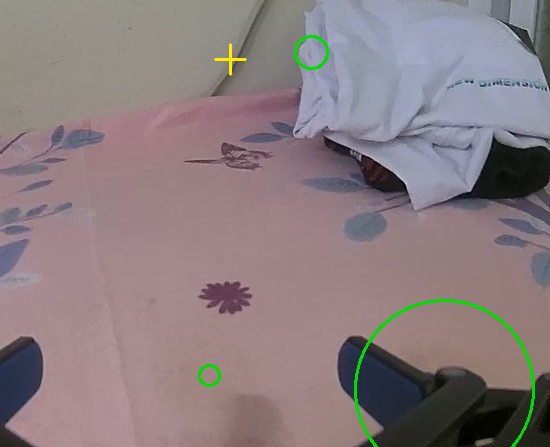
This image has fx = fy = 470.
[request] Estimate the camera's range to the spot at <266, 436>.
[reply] 0.164 m
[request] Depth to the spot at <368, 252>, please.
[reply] 0.278 m
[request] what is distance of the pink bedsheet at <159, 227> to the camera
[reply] 0.291 m
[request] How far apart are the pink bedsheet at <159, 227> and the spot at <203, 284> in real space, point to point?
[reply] 0.068 m
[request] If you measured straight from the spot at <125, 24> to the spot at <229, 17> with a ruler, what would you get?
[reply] 0.111 m
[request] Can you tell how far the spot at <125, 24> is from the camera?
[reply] 0.414 m
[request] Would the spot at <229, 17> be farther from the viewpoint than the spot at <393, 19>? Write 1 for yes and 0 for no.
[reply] 1
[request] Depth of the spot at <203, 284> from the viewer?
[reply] 0.241 m
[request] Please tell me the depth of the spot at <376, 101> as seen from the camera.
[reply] 0.336 m
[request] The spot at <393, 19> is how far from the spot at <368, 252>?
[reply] 0.227 m
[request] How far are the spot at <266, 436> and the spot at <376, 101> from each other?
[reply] 0.254 m
